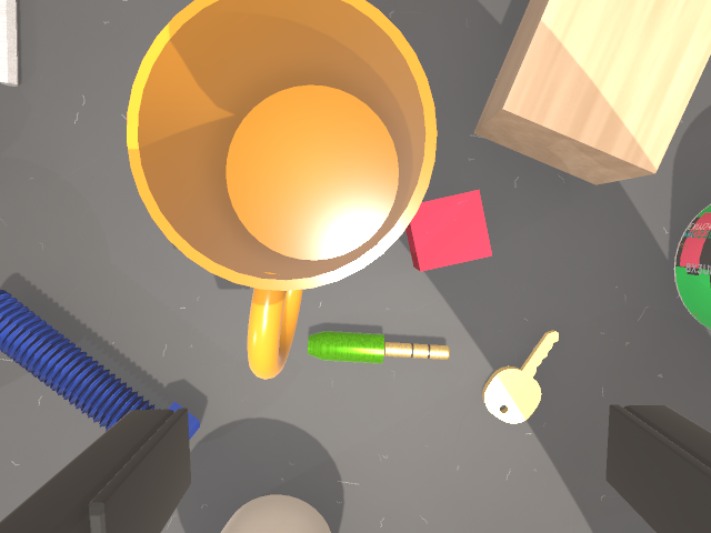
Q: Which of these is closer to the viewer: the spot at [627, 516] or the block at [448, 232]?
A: block at [448, 232]
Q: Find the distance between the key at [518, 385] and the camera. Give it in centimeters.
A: 20.8
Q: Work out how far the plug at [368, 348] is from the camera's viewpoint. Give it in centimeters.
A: 19.8
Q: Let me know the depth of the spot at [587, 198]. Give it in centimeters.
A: 20.5
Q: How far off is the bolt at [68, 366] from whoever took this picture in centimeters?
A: 19.1
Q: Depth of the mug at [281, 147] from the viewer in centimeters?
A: 20.0
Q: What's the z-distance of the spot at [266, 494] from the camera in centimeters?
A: 21.7
